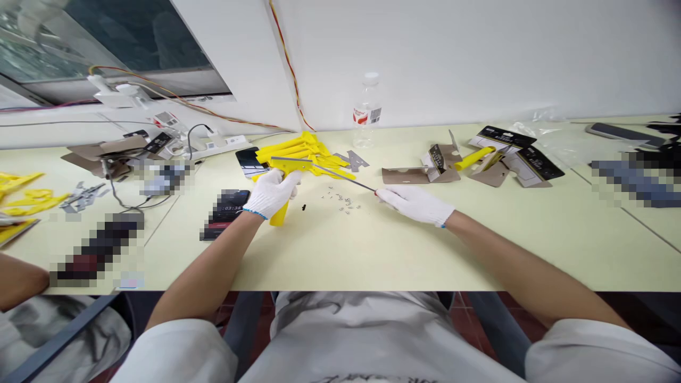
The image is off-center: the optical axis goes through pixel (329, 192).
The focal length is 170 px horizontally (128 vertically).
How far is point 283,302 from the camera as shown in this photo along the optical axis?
446 mm

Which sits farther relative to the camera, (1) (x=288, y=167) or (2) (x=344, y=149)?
(2) (x=344, y=149)

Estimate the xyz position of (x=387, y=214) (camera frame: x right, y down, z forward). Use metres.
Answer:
(0.128, 0.065, 0.374)

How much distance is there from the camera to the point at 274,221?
0.362 meters

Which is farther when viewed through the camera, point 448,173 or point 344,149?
point 344,149

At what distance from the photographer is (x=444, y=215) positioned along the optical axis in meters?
0.273

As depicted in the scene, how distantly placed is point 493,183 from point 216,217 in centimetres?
67.8

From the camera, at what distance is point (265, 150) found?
0.499m

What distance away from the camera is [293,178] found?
0.324 metres

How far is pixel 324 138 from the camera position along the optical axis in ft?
1.972

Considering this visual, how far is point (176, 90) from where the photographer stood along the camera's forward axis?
1.847ft

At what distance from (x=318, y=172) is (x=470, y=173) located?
39.6 cm

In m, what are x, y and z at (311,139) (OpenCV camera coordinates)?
(-0.058, -0.217, 0.527)

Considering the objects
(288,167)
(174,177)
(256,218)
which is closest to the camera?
(256,218)

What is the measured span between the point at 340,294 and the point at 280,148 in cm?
51.5

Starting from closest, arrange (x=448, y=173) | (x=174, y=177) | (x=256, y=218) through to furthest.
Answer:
(x=256, y=218) < (x=448, y=173) < (x=174, y=177)

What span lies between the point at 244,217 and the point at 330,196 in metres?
0.203

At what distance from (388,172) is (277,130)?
440 mm

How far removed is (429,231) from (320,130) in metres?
0.519

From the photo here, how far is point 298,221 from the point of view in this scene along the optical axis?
1.253ft

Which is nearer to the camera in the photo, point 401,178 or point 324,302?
point 324,302

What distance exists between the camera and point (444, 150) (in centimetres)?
50.2

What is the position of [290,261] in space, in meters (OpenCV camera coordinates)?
(-0.076, 0.177, 0.326)
